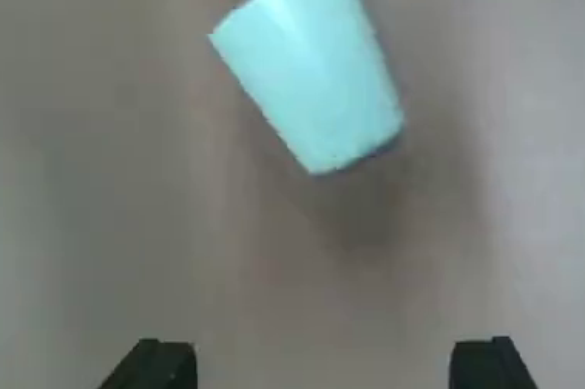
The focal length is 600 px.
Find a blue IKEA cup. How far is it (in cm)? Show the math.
Location: (301, 50)
Edges: (260, 108), (375, 36)
Apparent span = sqrt((375 - 260)**2 + (108 - 36)**2) = 136 px
True span ~ 6.5 cm
Distance = focal length * true span / apparent span = 600 * 6.5 / 136 = 28.7 cm
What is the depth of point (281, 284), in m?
0.34
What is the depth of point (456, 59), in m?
0.32
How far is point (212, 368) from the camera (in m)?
0.35
